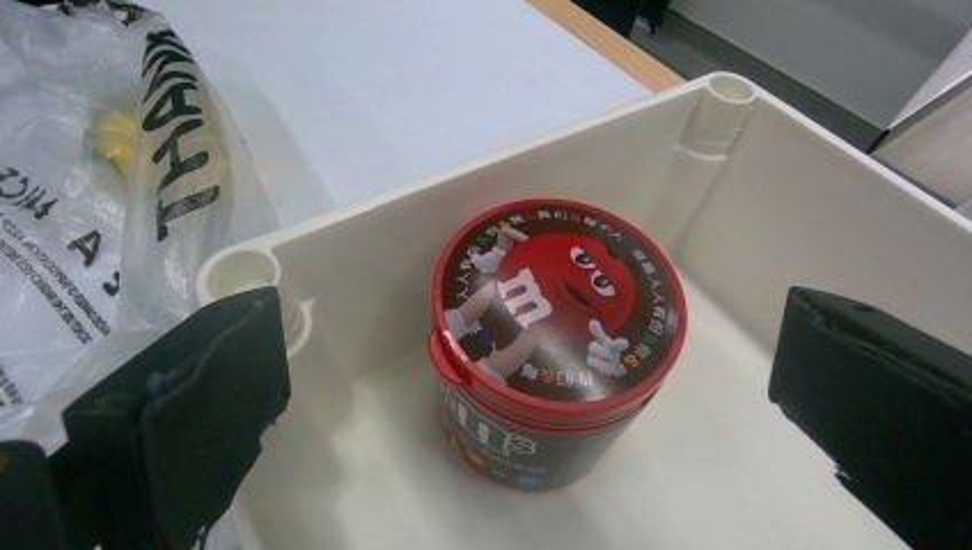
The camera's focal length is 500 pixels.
Depth-wise, the white bin at x=773, y=211 or the red lid at x=558, y=299: which comes first?
red lid

Ignore everything else; how wide is the red lid at x=558, y=299, in cm?
6.2

Based on this photo, what's the distance between the red lid at x=558, y=299 and the white bin at x=773, y=211, in cm?
11.5

